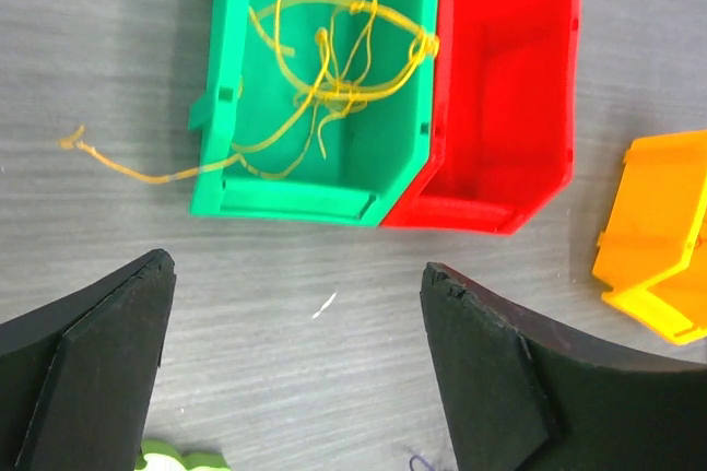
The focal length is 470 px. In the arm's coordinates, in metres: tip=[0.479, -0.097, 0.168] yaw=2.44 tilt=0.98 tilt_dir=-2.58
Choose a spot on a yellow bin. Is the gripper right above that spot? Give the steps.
Yellow bin: at (681, 260)
Going straight down, the gripper lands at: (197, 250)
Offset right in the picture ≈ 0.364 m
Offset up in the picture ≈ -0.012 m
Picture right, in the arm's axes = (cos(yaw), sin(yaw)) = (cos(2.44), sin(2.44)) = (-0.764, 0.645)
Picture up, in the arm's axes = (-sin(yaw), cos(yaw)) = (-0.645, -0.764)
Move = offset right * picture right + offset up * picture up = 0.364 * (-0.764, 0.645) + (-0.012) * (-0.645, -0.764) = (-0.270, 0.244) m
Target = tip + move = (0.479, -0.097) + (-0.270, 0.244) = (0.209, 0.147) m
Length of the move = sqrt((-0.270)^2 + 0.244^2) = 0.364 m
Lined up (within 0.02 m)? 0.364 >= 0.02, so no
